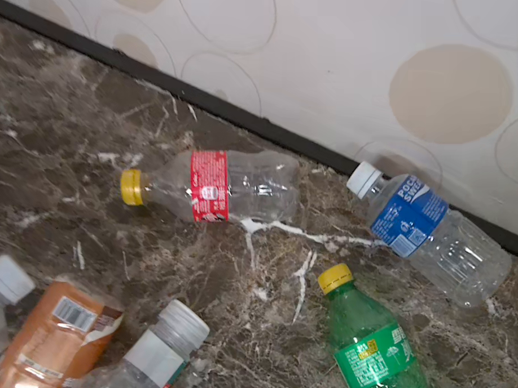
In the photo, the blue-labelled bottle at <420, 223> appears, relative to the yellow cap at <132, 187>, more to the right.
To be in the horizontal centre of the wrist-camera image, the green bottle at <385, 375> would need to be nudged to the left.
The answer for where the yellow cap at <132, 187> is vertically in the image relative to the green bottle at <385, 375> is up.
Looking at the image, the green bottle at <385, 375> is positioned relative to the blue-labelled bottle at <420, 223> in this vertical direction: down.
